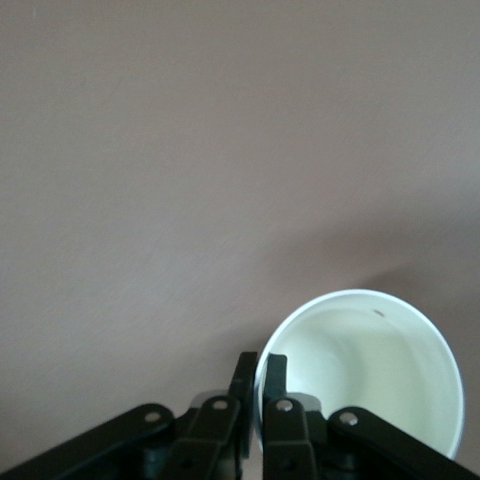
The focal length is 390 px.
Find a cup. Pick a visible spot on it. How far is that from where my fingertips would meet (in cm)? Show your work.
Where the fingertips would meet: at (261, 390), depth ≈ 16.4 cm
Cup: at (359, 347), depth ≈ 20.4 cm
Forward = object depth − fingertip depth = 20.4 − 16.4 = 4.0 cm
Right of the fingertips ≈ 4.9 cm
Down from the fingertips ≈ -0.8 cm
Straight-line distance = √(forward² + right² + down²) = √(4.0² + 4.9² + (-0.8)²) = 6.4 cm
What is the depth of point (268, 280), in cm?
22.7
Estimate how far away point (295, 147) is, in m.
0.230
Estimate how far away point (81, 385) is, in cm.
22.8
